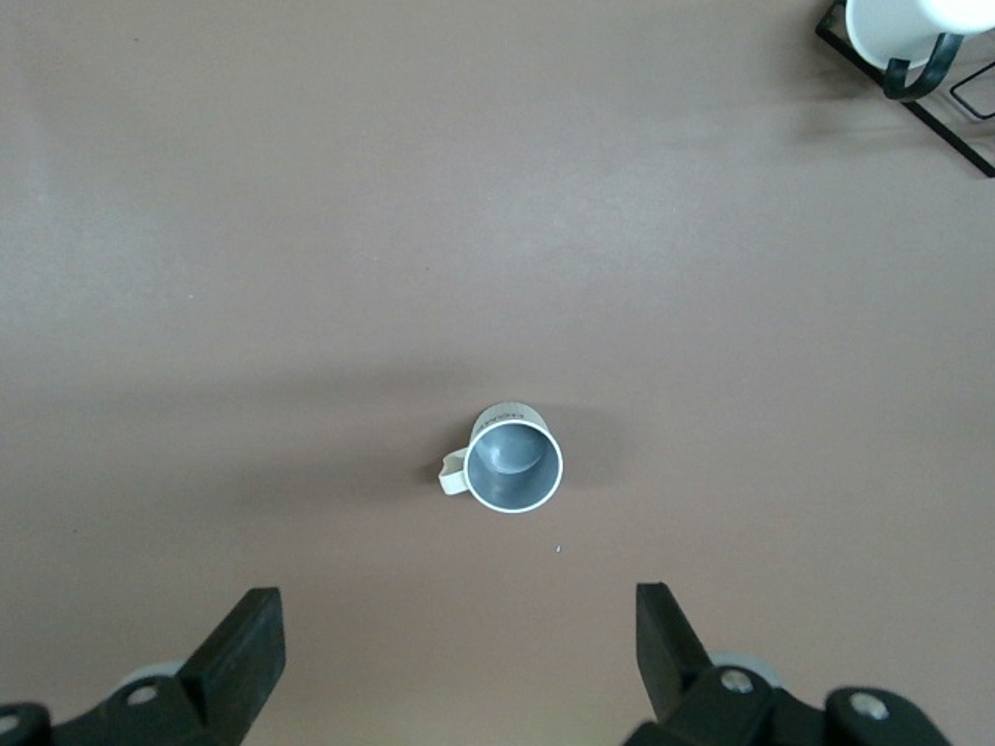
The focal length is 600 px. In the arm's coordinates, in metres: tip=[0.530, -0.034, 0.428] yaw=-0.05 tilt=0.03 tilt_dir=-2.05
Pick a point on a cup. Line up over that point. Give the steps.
Cup: at (510, 460)
Spot straight below the gripper: (491, 374)
Offset right in the image ≈ 0.017 m
Offset up in the image ≈ -0.087 m
Image right, in the arm's axes = (cos(yaw), sin(yaw)) = (cos(-0.05), sin(-0.05)) = (0.999, -0.050)
Image up, in the arm's axes = (-sin(yaw), cos(yaw)) = (0.050, 0.999)
Move = offset right × image right + offset up × image up = 0.017 × (0.999, -0.050) + (-0.087) × (0.050, 0.999) = (0.013, -0.088) m
Goal = tip + move = (0.530, -0.034) + (0.013, -0.088) = (0.543, -0.122) m
Distance to move = √(0.013² + (-0.088)²) = 0.089 m
Lined up already (within 0.02 m)? 0.089 ≥ 0.02, so no
